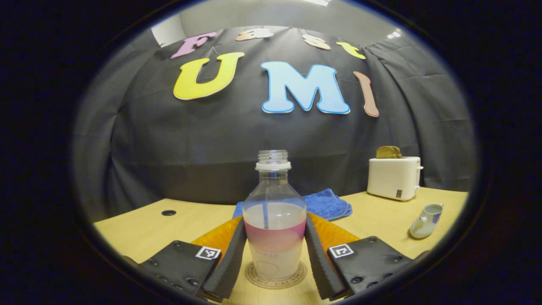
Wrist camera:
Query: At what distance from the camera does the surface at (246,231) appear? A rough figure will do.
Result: 0.11 m
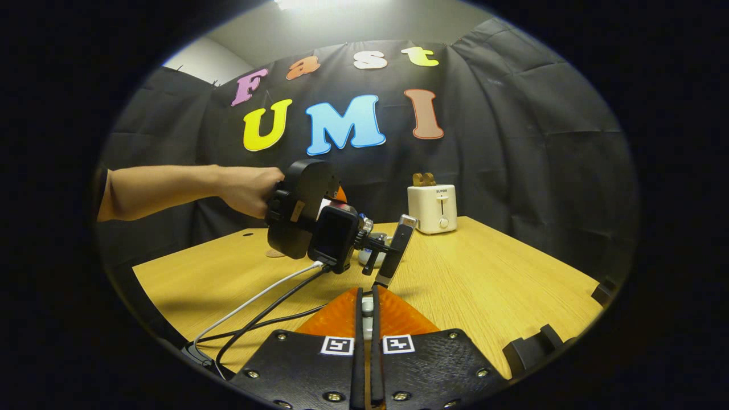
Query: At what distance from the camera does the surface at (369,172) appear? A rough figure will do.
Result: 0.73 m
